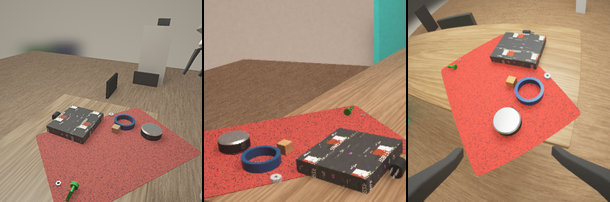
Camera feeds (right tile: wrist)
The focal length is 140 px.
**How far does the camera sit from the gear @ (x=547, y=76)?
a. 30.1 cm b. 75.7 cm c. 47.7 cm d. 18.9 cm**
c.

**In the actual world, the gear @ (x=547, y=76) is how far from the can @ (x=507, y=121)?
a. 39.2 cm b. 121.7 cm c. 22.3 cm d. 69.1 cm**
c.

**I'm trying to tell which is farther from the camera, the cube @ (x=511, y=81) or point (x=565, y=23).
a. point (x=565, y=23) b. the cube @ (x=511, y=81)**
a.

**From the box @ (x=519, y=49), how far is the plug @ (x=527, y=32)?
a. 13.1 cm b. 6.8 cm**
a.

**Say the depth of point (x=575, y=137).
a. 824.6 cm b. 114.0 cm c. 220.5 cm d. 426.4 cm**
b.

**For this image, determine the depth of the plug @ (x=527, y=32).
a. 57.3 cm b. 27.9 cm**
a.

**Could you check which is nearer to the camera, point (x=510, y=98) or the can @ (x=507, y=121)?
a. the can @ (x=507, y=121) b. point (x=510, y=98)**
a.

